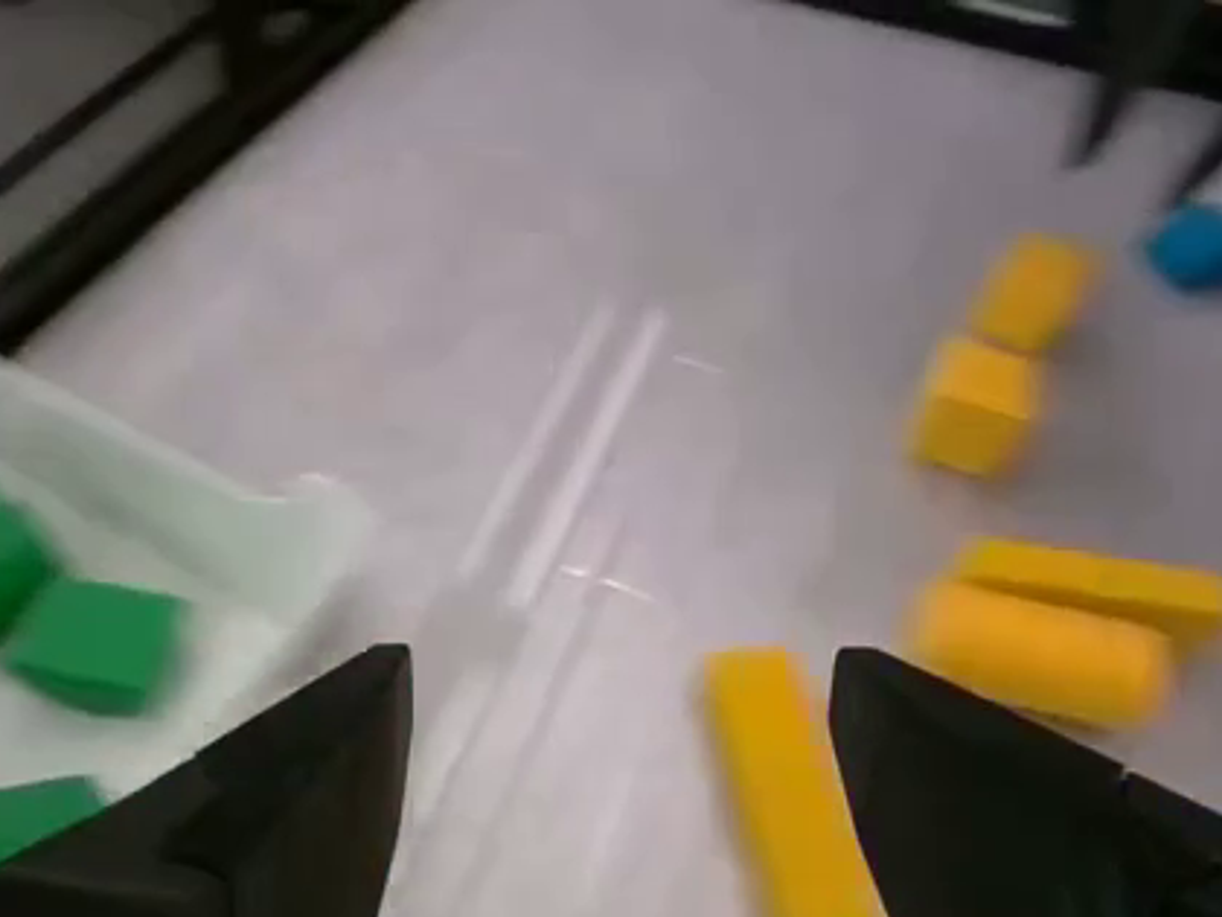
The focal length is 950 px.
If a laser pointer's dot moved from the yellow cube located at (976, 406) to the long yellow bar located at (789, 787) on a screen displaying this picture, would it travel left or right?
Left
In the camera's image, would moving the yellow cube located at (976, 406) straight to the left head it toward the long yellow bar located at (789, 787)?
Yes
